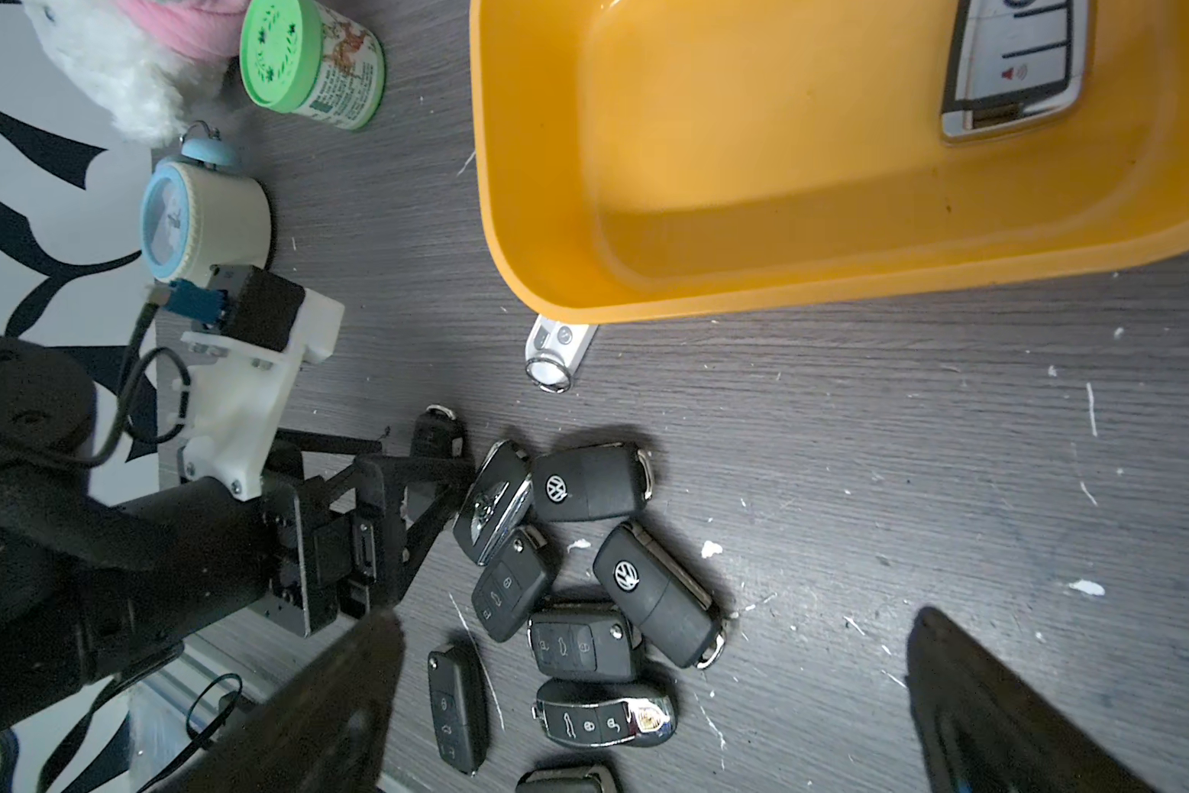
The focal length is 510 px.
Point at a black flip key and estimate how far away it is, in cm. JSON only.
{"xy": [454, 673], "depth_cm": 29.4}
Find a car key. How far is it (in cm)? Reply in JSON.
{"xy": [663, 600], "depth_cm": 23.4}
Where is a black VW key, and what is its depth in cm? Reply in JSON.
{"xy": [581, 638], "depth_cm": 25.5}
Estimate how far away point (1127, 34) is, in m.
0.159
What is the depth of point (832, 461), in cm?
21.3
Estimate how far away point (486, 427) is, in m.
0.308
